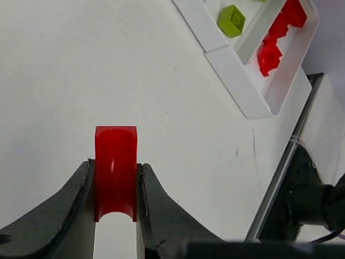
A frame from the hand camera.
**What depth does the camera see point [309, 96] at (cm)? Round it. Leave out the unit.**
73

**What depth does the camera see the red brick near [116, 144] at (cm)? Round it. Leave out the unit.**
14

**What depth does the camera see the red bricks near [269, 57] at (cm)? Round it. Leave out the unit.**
60

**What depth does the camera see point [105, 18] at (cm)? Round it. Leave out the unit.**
40

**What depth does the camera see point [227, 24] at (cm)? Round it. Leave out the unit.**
52

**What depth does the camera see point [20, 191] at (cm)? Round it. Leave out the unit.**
31

